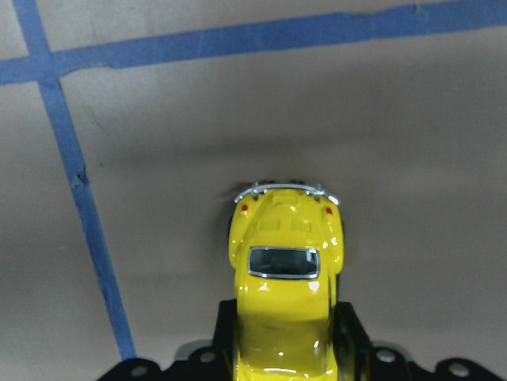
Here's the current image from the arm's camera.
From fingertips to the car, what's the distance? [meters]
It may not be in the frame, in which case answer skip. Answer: I estimate 0.042 m.
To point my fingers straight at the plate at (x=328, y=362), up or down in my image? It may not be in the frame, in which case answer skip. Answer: skip
